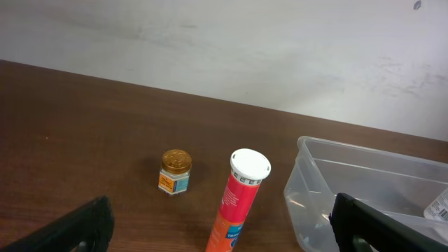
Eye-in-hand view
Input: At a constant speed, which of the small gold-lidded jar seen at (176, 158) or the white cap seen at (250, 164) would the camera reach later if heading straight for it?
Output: the small gold-lidded jar
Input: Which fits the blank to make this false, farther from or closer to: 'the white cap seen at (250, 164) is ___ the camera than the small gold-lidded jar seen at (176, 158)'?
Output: farther from
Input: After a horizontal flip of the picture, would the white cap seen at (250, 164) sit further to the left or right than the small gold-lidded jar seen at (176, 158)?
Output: left
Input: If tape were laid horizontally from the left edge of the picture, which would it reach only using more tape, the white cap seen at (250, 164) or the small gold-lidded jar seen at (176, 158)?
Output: the white cap
